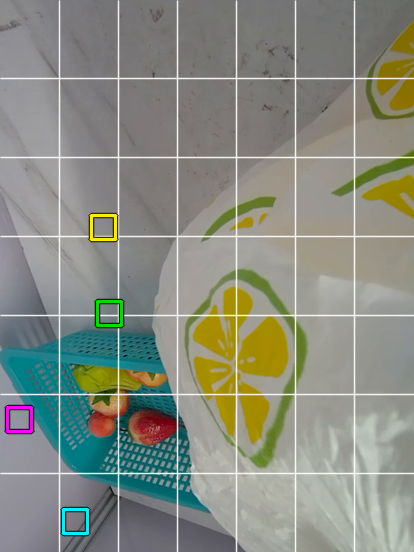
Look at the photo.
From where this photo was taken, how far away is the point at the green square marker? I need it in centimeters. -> about 47.1 cm
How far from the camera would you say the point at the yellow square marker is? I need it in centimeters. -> about 41.5 cm
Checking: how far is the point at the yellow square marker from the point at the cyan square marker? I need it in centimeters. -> about 66.4 cm
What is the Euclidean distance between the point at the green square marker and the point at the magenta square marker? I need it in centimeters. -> about 24.2 cm
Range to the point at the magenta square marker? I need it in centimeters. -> about 51.4 cm
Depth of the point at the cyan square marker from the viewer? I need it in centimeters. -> about 66.0 cm
